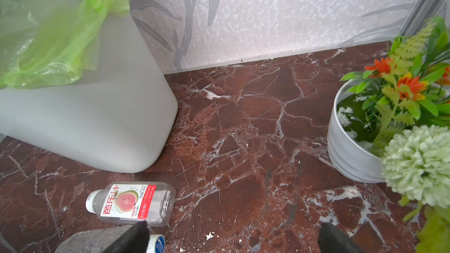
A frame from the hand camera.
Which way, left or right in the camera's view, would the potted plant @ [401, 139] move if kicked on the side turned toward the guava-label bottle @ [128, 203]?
right

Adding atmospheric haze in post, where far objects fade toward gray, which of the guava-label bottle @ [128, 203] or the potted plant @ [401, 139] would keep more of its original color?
the potted plant

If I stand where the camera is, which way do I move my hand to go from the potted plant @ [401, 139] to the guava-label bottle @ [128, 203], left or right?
left

